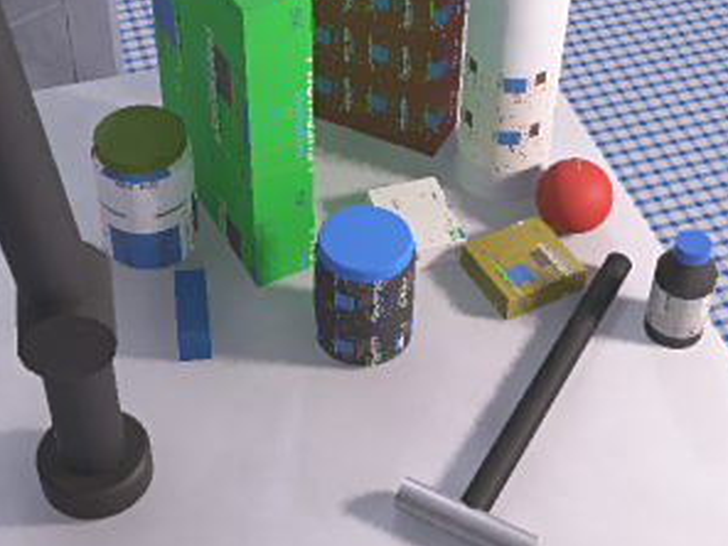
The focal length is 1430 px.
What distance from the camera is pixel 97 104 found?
1469 mm

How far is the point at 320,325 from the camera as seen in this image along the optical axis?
1.218 metres

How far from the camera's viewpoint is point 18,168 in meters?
0.877

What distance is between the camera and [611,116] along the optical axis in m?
2.726

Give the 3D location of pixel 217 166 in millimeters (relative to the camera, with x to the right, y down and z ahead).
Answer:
(-131, -96, 1276)

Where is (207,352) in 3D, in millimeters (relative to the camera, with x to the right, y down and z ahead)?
(-134, 68, 1229)

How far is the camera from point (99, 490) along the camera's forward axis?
43.24 inches

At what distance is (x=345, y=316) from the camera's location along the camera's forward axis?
46.56 inches

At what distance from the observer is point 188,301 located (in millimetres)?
1241

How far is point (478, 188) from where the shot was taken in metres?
1.372

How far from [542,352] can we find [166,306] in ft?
1.096

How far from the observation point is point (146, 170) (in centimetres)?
121.8

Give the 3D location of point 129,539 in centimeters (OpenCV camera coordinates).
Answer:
(-18.0, 20.4, 111.0)
